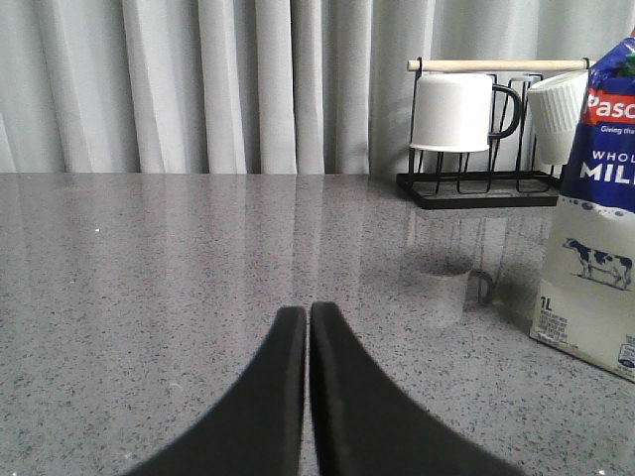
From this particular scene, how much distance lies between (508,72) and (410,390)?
493 millimetres

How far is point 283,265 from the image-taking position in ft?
1.51

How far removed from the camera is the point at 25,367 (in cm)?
31.6

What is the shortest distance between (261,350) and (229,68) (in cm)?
68.0

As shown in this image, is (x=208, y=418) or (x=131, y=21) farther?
(x=131, y=21)

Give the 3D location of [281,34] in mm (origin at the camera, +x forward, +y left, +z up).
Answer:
(700, 53, 261)

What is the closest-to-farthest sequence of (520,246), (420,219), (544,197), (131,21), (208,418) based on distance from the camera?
(208,418) < (520,246) < (420,219) < (544,197) < (131,21)

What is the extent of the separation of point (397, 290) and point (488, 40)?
466mm

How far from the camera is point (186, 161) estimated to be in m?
0.78

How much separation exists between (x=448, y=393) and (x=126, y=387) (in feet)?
0.64

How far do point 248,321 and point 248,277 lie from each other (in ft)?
0.24

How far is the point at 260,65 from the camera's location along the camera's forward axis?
2.380 feet

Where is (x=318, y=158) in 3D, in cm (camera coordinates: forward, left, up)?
(77.9, -0.1, 9.3)

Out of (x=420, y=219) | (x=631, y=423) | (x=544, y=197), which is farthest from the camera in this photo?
(x=544, y=197)

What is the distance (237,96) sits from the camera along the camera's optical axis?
2.430ft

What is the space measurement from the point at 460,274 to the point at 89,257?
35.2 cm

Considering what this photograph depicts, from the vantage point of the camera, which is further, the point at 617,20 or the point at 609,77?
the point at 617,20

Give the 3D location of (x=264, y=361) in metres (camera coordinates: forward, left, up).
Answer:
(0.088, 0.010, -0.026)

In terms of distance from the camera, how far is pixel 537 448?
0.26m

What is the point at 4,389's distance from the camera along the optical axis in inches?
11.69

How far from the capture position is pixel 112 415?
277 mm

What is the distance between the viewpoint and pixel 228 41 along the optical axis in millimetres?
704

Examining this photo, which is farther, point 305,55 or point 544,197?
point 305,55
